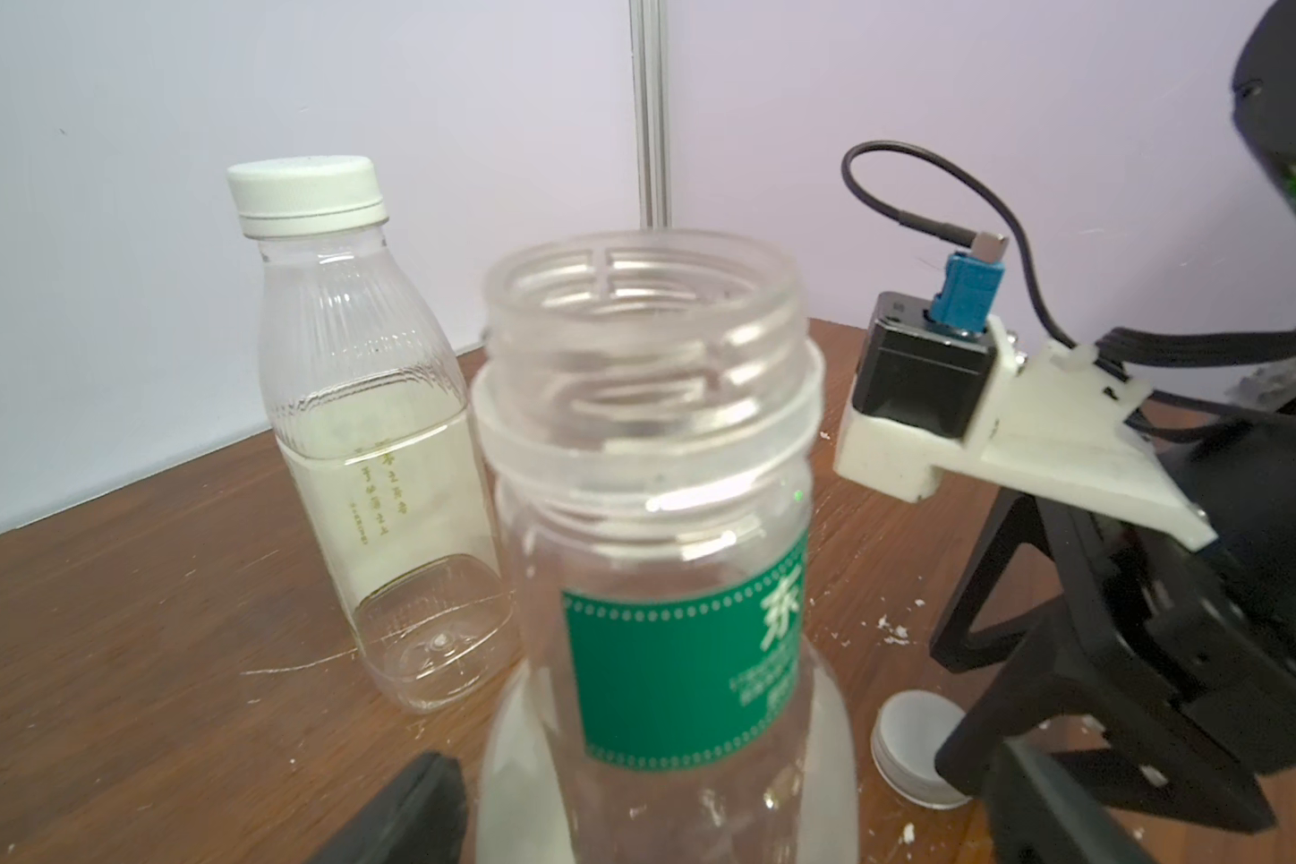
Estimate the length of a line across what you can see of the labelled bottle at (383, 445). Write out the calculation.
True size ≈ 20.0 cm
Opposite edges: (277, 160), (473, 687)
Size in the image = √((473 − 277)² + (687 − 160)²) = 562 px
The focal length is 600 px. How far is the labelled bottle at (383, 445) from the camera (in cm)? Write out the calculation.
Depth = focal length × true size / size in the image = 600 × 20.0 / 562 = 21.4 cm
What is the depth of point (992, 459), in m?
0.16
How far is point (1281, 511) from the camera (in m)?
0.14
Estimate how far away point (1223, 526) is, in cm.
14.8
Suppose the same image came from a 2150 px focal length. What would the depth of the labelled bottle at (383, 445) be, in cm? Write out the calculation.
Depth = focal length × true size / size in the image = 2150 × 20.0 / 562 = 76.5 cm
